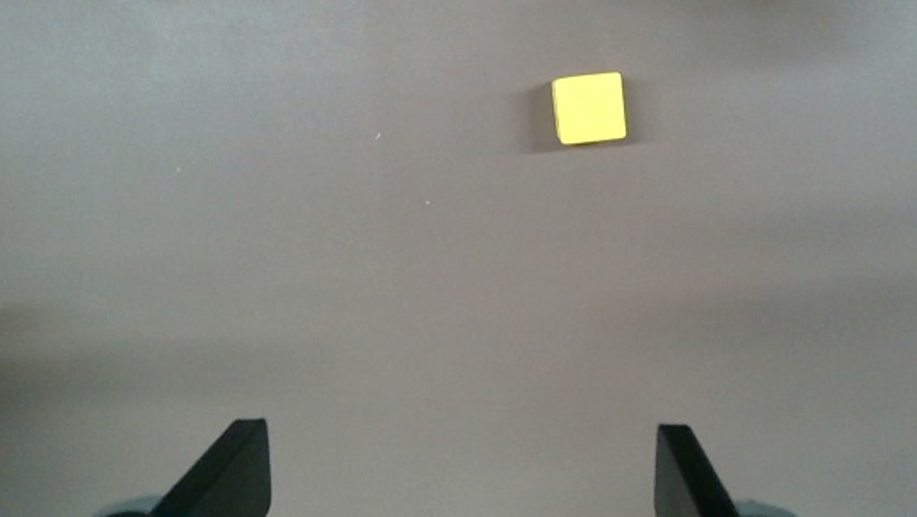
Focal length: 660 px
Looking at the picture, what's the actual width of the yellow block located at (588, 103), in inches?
2.0

